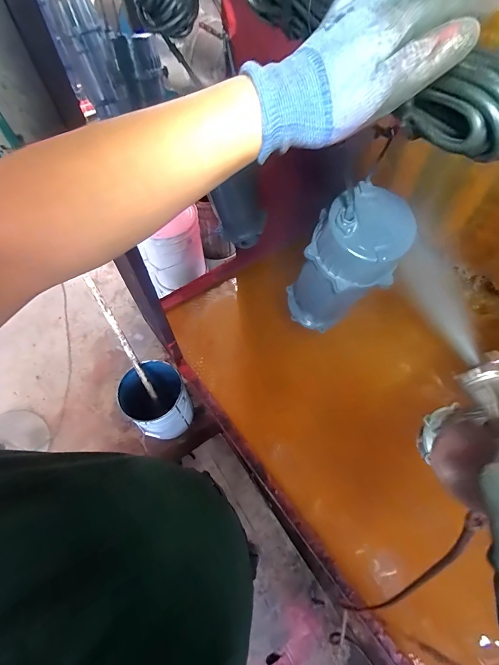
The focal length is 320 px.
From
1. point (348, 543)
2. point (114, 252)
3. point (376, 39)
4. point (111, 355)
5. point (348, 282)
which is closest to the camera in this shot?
point (376, 39)

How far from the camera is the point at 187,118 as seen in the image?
0.244 meters

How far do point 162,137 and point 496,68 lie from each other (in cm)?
23.6

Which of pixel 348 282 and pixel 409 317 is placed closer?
pixel 348 282

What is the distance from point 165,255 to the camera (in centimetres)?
147.7

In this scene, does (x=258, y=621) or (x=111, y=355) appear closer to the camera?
(x=258, y=621)

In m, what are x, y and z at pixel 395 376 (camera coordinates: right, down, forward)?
(0.545, 0.166, 1.182)

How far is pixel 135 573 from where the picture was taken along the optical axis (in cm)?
26.0

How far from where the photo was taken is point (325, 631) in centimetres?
111.0

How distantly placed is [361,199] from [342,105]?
29.5cm

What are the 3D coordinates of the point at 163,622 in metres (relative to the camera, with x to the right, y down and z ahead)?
(-0.068, 0.230, 0.239)

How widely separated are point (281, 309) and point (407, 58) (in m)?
1.198

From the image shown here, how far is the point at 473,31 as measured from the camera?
20.7 cm

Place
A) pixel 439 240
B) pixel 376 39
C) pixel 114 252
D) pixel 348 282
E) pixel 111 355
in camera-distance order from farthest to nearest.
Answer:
pixel 111 355
pixel 439 240
pixel 348 282
pixel 114 252
pixel 376 39

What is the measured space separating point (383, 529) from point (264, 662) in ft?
2.139

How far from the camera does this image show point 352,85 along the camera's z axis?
0.740 feet

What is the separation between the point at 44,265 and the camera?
0.888 feet

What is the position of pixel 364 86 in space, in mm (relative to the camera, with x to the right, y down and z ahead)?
(78, -167, 225)

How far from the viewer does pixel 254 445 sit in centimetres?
126.4

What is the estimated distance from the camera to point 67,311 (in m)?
2.058

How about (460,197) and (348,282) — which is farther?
(460,197)

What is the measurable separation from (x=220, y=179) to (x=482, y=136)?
0.198m

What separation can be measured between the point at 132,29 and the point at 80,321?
160.4cm
